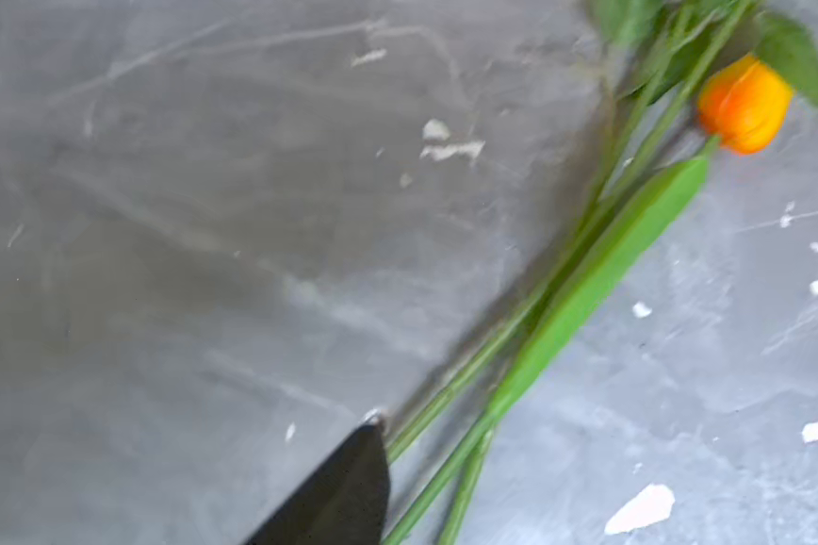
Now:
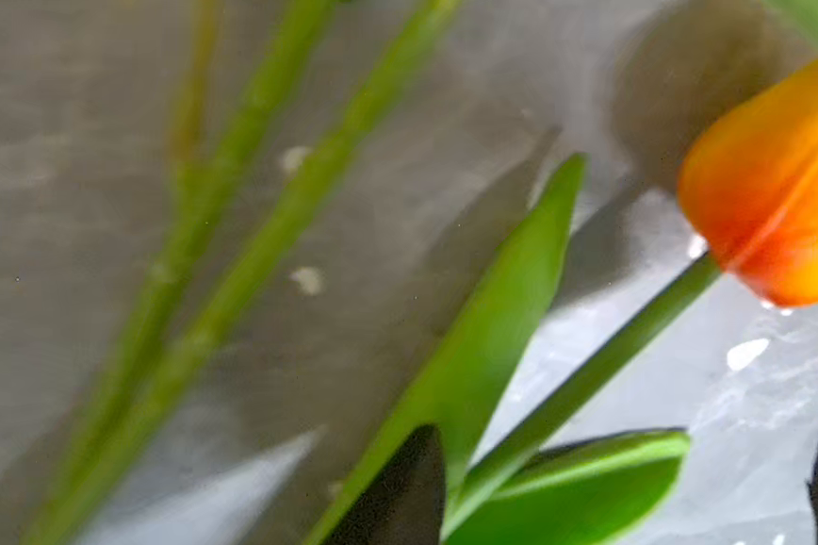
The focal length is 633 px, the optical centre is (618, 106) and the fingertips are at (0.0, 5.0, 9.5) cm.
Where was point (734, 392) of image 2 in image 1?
[817, 308]
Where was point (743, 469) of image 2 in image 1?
out of view
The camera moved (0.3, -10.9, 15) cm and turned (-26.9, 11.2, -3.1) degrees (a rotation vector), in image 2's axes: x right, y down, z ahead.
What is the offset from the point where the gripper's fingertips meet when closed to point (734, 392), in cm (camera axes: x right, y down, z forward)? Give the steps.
In image 1: (817, 308)
Lens distortion: small
Without the rotation = (817, 308) rotated by (26.9, -11.2, 3.1) degrees = (678, 7)
Parallax in y = 7 - 392 = -385 px
Pixels from centre = 7 - 106 = -99 px
Depth = (focal length × move down - pixels from centre × move ahead) / parallax = (633 × (-10.9) - (-99) × 15) / (-385) = (-6899.7 - (-1485)) / (-385) = -5414.7 / (-385) = 14.1 cm
Right of the camera ≈ 2.6 cm
Down from the camera ≈ 6.0 cm
Offset = (right, down, depth) - fingertips = (2.6, 6.0, 14.1) - (0.0, 5.0, 9.5) = (2.6, 1.0, 4.6) cm
Between the fingers? no
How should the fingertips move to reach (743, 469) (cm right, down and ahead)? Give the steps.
In image 1: out of view, so can't triangulate
Depth ≈ 14.6 cm
Right of the camera ≈ 2.9 cm
Down from the camera ≈ 7.9 cm
Offset = (right, down, depth) - fingertips = (2.9, 7.9, 14.6) - (0.0, 5.0, 9.5) = (2.9, 2.9, 5.1) cm
Between the fingers? no
